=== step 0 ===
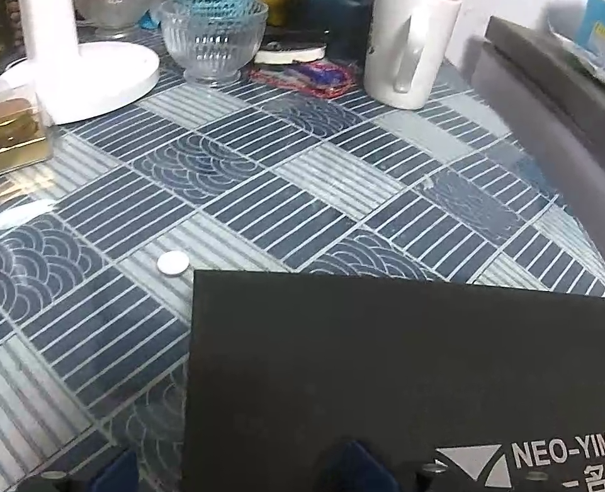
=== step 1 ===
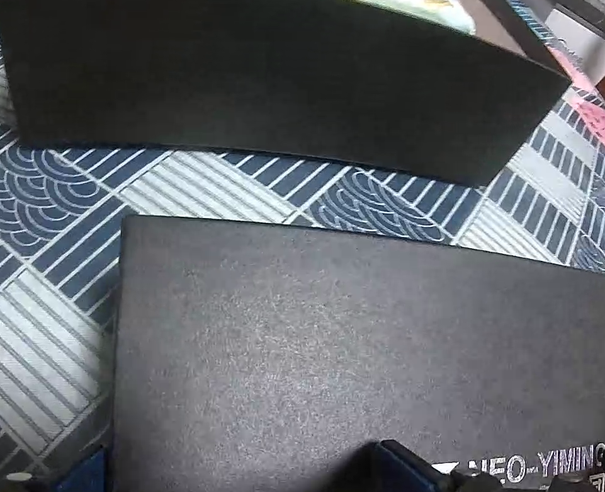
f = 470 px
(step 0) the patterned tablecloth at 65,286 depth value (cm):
23.7
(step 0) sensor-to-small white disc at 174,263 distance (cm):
25.4
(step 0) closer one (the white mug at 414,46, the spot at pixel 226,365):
spot at pixel 226,365
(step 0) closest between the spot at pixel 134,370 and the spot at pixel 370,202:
spot at pixel 134,370
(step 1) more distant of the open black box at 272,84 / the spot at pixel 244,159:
spot at pixel 244,159
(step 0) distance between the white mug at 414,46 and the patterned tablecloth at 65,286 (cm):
34.3
